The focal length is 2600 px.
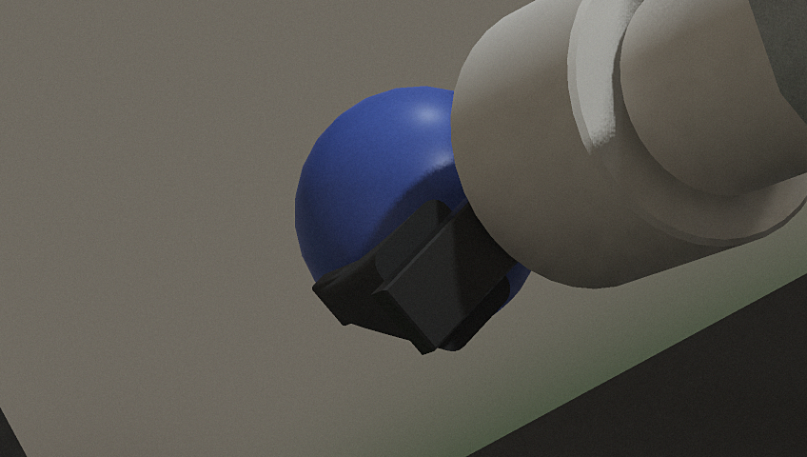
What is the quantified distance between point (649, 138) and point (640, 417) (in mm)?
4317

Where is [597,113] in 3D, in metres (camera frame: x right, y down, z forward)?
(0.035, -0.021, 0.476)

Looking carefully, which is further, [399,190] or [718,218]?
[399,190]

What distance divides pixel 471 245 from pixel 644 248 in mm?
40

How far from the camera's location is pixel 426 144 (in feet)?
1.846

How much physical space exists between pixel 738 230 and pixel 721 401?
4.140m

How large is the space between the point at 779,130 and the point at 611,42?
0.046 metres

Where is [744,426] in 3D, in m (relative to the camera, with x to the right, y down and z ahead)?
(0.572, 0.331, 4.356)

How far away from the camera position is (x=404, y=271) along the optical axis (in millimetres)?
504

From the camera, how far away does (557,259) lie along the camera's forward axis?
1.663ft

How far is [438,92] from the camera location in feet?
1.896

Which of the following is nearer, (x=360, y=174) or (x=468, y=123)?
(x=468, y=123)

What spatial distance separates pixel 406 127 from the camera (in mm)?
566

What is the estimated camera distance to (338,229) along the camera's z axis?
56.6 cm

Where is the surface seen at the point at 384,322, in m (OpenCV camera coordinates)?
(-0.004, 0.019, 0.532)

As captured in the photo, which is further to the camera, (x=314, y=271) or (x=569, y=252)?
(x=314, y=271)

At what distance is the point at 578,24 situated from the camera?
0.478 meters

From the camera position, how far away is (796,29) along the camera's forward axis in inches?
15.88

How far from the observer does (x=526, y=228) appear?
19.81 inches

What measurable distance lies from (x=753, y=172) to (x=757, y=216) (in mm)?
24
